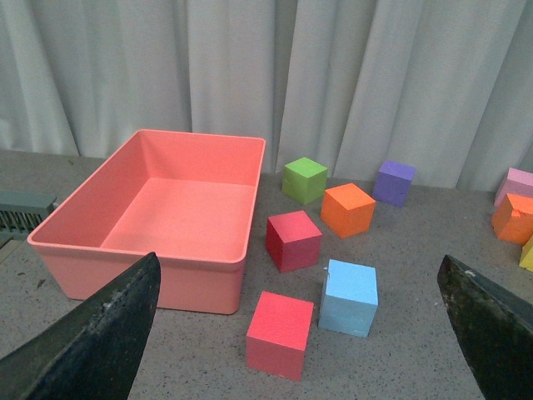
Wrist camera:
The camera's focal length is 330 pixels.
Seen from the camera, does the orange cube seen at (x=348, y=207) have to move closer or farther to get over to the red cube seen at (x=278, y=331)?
closer

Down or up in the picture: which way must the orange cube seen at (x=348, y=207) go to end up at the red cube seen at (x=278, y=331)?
down

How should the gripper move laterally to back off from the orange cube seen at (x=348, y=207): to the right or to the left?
left

